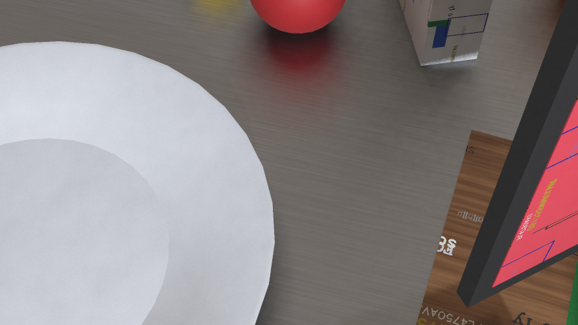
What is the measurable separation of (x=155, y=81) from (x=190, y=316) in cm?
14.3

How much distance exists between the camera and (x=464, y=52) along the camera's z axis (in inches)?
19.58

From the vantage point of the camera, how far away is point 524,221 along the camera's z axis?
0.279 meters

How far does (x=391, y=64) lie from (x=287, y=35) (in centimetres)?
6.8

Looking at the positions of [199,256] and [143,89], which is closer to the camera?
[199,256]

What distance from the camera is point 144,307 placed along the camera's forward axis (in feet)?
1.341

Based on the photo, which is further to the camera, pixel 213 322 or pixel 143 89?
pixel 143 89

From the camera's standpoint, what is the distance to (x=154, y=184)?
1.474 feet

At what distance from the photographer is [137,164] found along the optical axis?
0.457m

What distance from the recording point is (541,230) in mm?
296

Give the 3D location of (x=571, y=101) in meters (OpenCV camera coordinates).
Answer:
(0.077, -0.017, 0.224)

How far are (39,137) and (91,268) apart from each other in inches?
3.64

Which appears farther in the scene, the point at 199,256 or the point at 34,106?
the point at 34,106

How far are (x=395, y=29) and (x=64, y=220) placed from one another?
0.768 ft

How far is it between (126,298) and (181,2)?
21.2 cm

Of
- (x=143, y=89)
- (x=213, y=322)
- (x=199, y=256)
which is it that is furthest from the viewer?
(x=143, y=89)

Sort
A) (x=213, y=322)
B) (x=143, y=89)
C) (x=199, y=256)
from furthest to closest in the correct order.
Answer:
(x=143, y=89) → (x=199, y=256) → (x=213, y=322)

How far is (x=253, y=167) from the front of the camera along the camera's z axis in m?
0.432

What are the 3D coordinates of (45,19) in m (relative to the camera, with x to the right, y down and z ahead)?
(-0.156, -0.092, 0.527)

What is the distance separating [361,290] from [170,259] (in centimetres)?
9.9

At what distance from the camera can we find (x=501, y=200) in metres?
0.267

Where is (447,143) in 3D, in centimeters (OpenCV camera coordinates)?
(9.0, -1.1, 46.9)

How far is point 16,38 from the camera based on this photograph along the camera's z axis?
51.7 cm
